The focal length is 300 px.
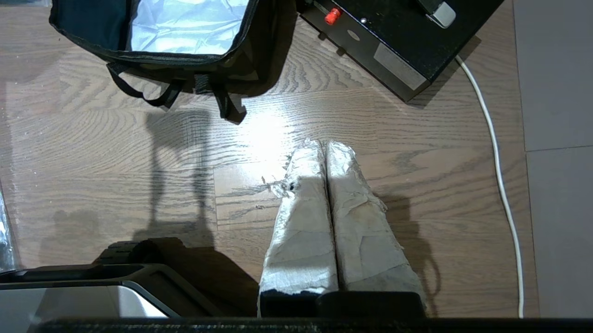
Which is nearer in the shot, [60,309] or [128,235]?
[60,309]

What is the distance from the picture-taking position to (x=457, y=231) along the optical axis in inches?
22.43

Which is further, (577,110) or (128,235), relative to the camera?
(128,235)

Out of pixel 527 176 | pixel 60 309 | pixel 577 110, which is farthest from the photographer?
pixel 527 176

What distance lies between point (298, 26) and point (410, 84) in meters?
0.261

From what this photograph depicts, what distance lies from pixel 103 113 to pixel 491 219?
2.656ft

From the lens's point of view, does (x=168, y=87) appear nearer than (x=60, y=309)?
No

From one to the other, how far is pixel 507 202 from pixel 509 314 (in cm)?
21.8

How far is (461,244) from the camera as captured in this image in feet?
1.870

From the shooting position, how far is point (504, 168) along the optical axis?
56.5 centimetres

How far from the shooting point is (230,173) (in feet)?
1.970

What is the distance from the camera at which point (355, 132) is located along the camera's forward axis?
0.586m

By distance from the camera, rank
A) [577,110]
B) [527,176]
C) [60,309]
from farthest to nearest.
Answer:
[527,176], [577,110], [60,309]

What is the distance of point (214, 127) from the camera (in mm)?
604

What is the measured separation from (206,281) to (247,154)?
269mm

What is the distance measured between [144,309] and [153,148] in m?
0.360

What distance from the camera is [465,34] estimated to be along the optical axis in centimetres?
43.4

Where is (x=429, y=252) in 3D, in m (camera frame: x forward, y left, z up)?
(0.574, -0.257, -0.160)

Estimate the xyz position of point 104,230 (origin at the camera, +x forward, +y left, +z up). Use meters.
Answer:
(0.614, 0.397, -0.125)

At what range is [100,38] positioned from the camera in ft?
1.741

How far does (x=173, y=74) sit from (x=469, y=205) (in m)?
0.599

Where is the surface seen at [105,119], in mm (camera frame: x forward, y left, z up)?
(616, 397, 108)

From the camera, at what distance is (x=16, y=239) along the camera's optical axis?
626mm
